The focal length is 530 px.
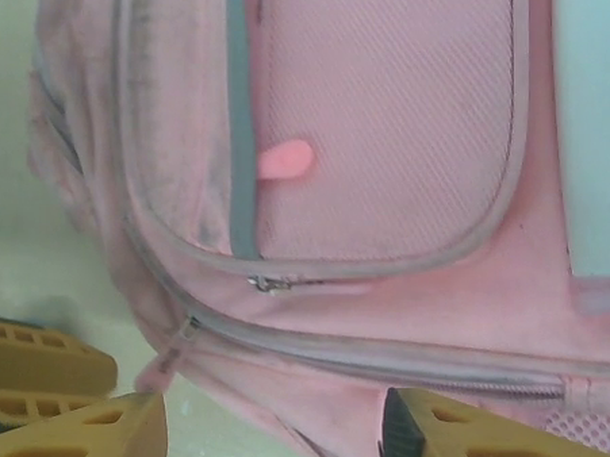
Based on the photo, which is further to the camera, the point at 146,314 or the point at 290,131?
the point at 146,314

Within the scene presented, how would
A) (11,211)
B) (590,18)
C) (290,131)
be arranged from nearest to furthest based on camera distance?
1. (590,18)
2. (290,131)
3. (11,211)

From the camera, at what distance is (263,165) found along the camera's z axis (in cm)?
19.5

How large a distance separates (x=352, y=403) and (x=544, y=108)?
0.398 ft

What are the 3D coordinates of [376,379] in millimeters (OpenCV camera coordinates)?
(25, 53, 191)

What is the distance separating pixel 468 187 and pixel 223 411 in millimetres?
170

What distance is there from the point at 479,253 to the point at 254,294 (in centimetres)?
8.2

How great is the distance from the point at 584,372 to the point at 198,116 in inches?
6.25

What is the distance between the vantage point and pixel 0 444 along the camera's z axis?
0.228 feet

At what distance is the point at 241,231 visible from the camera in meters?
0.19

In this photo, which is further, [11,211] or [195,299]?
[11,211]

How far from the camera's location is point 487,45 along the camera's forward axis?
0.573 feet

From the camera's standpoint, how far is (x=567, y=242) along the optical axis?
0.16m

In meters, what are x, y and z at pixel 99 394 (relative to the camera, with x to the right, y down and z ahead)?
(-0.090, 0.072, 0.228)

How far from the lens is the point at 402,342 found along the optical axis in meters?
0.18

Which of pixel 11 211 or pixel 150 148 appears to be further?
pixel 11 211

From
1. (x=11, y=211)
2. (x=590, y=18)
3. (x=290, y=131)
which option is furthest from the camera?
(x=11, y=211)

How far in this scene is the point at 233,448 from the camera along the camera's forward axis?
26.4 centimetres

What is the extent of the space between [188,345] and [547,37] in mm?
176

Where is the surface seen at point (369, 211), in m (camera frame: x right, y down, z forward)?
(0.022, -0.006, 0.181)

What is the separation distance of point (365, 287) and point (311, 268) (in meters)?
0.02

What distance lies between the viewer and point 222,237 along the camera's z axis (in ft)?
0.63

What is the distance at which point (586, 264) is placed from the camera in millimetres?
160
